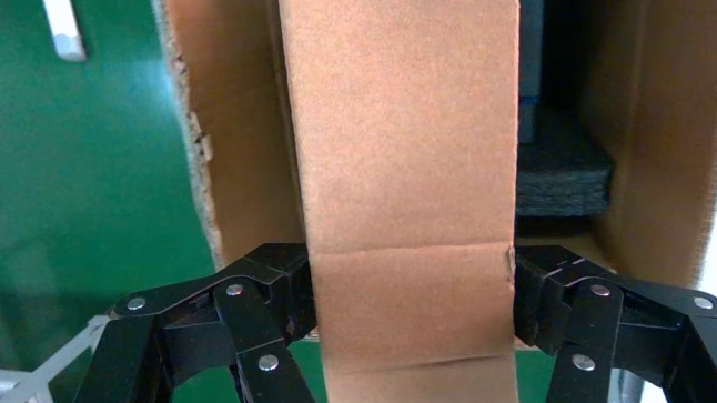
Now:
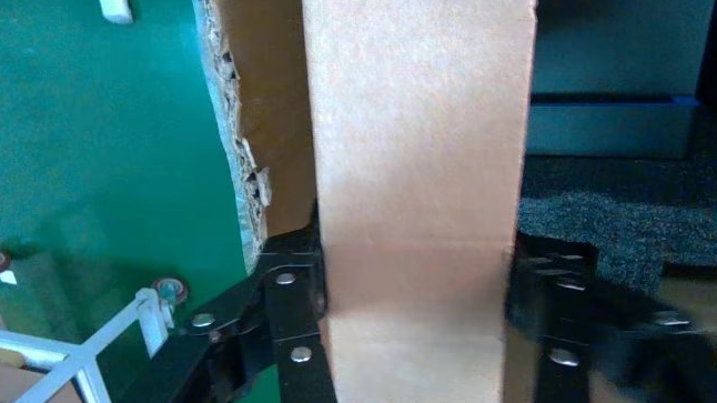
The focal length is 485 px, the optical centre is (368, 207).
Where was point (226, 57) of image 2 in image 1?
[180, 58]
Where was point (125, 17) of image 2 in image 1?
[79, 54]
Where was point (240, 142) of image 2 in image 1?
[189, 115]
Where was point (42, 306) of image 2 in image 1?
out of view
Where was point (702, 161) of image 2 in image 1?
[544, 143]
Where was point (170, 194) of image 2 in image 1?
[122, 224]
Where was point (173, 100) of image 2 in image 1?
[124, 132]
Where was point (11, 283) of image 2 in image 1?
out of view
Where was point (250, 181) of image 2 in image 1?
[198, 143]
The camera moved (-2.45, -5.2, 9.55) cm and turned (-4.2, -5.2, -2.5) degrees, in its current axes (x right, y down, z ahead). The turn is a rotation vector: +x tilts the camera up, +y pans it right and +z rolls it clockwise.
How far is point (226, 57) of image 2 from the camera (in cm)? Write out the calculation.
Same point in image 1: (180, 58)
Lens distortion: small
Without the rotation = (180, 58) rotated by (4.2, 5.2, 2.5) degrees = (232, 16)
Shift in y = 16 - 57 = -41 px
Pixels from centre = 16 - 207 = -191 px
Depth = (focal length × move down - pixels from centre × move ahead) / shift = (485 × (-5.2) - (-191) × 9.55) / (-41) = (-2522 - (-1824.05)) / (-41) = -697.95 / (-41) = 17.0 cm
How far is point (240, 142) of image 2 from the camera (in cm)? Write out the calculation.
Same point in image 1: (189, 115)
Lens distortion: small
Without the rotation = (189, 115) rotated by (4.2, 5.2, 2.5) degrees = (240, 74)
Shift in y = 74 - 142 = -68 px
Pixels from centre = 74 - 207 = -133 px
Depth = (focal length × move down - pixels from centre × move ahead) / shift = (485 × (-5.2) - (-133) × 9.55) / (-68) = (-2522 - (-1270.15)) / (-68) = -1251.85 / (-68) = 18.4 cm
